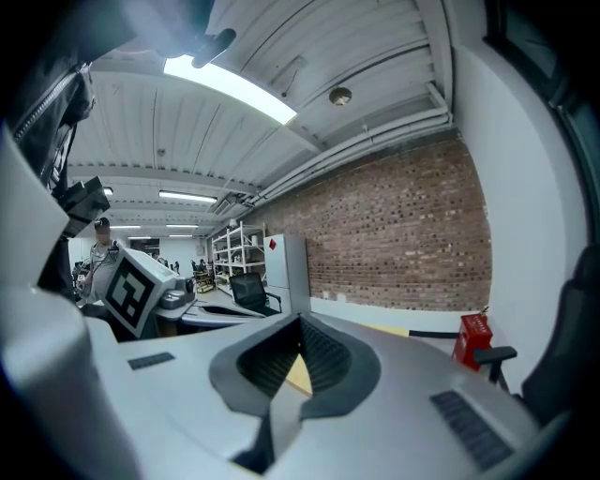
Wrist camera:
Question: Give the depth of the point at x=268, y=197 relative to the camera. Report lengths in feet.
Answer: 9.4 ft

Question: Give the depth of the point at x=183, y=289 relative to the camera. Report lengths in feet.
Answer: 0.5 ft

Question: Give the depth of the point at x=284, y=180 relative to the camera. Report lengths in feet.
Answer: 7.5 ft

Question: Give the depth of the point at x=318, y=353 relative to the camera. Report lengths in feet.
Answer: 0.3 ft

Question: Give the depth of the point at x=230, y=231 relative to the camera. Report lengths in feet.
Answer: 12.0 ft

